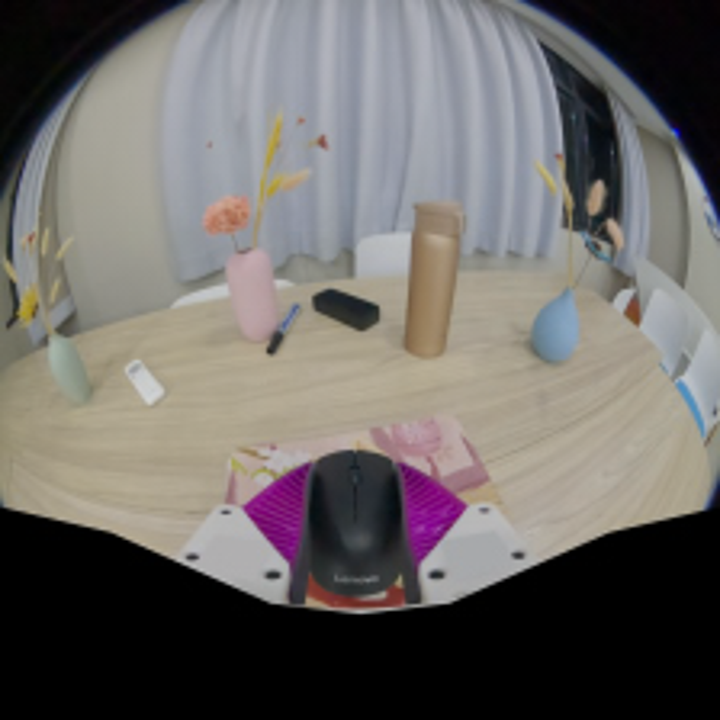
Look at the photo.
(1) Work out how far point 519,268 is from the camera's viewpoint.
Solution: 1.244 meters
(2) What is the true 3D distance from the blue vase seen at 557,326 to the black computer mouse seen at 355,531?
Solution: 0.398 meters
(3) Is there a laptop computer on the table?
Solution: No, there is no laptop computer on the table.
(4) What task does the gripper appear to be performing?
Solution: Picking up or placing a computer mouse
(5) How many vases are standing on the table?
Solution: There are three vases on the table.
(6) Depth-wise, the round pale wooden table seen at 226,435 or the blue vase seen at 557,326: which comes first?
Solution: the round pale wooden table
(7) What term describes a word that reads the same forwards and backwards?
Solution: A palindrome
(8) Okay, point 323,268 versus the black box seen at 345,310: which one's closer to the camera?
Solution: the black box seen at 345,310
